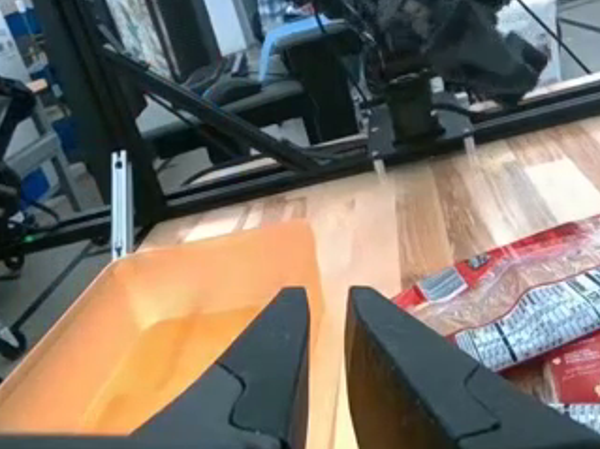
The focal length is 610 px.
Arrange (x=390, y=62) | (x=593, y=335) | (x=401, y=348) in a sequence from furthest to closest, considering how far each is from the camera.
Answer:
(x=390, y=62) > (x=593, y=335) > (x=401, y=348)

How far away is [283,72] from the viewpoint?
1.419 metres

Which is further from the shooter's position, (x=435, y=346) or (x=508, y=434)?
(x=435, y=346)

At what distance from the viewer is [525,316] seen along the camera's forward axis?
0.370 metres

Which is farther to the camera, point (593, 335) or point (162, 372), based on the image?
point (162, 372)

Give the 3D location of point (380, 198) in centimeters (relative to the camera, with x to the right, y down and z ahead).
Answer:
(10.1, -3.4, 78.1)

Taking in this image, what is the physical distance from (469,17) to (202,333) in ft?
1.240

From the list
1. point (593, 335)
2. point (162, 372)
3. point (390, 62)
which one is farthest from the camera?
point (390, 62)

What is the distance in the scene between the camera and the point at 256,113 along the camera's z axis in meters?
1.325

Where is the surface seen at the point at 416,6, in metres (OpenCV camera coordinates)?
(0.104, -0.197, 0.549)

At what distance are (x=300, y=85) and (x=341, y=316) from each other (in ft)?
3.011

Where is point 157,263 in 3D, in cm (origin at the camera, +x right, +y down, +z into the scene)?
(-14.8, 4.0, 61.9)

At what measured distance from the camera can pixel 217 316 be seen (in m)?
0.606

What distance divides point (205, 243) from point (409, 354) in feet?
1.760

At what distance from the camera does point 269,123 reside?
135.0 cm

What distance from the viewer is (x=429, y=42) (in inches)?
21.59

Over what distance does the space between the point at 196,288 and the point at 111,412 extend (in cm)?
15.4

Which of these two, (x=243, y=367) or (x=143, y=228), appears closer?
(x=243, y=367)

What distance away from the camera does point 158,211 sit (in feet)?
3.076

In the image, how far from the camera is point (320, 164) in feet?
2.953

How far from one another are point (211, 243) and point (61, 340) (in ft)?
0.554

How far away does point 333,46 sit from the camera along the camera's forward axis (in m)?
1.313

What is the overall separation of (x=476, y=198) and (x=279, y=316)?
0.640 meters
